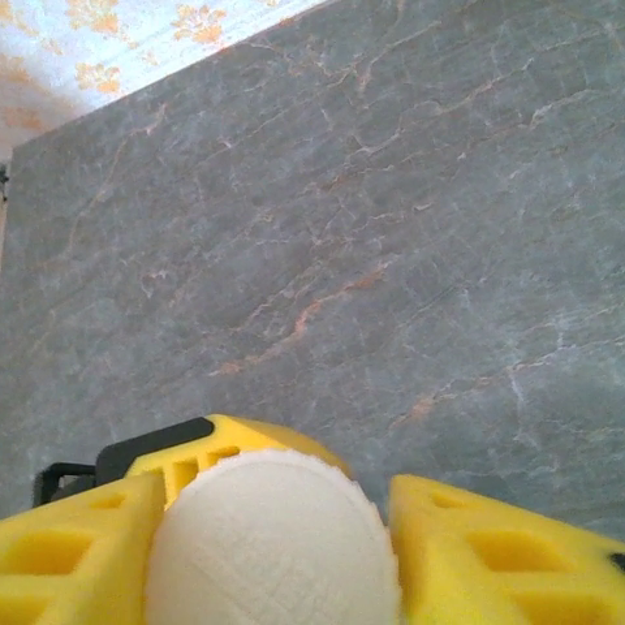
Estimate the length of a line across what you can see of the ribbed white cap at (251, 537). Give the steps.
True size ≈ 3.7 cm
Edges: (156, 537), (388, 537)
Apparent size = 388 − 156 = 232 px
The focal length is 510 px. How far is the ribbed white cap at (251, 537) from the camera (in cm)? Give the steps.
Depth = focal length × true size / apparent size = 510 × 3.7 / 232 = 8.1 cm
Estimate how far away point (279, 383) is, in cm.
40.6
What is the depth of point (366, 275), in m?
0.380
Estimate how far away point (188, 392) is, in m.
0.455
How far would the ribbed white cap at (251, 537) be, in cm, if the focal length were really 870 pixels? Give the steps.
Depth = focal length × true size / apparent size = 870 × 3.7 / 232 = 13.9 cm
